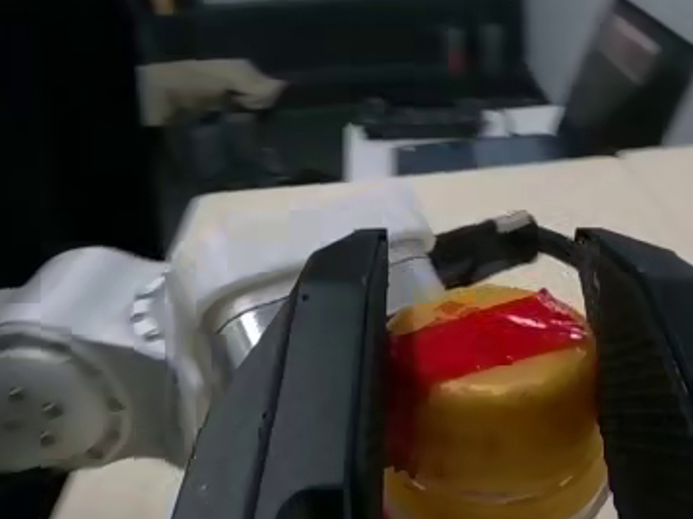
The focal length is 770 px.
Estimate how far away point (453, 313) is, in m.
0.10
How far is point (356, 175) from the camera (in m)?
1.02
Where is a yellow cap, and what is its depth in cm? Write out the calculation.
Position in the image: (501, 465)
Edge pixels: (400, 413), (594, 413)
Apparent size = 594 - 400 = 194 px
Actual size ≈ 2.3 cm
Distance from the camera = focal length × actual size / apparent size = 770 × 2.3 / 194 = 9.1 cm
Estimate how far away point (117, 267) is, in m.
0.25
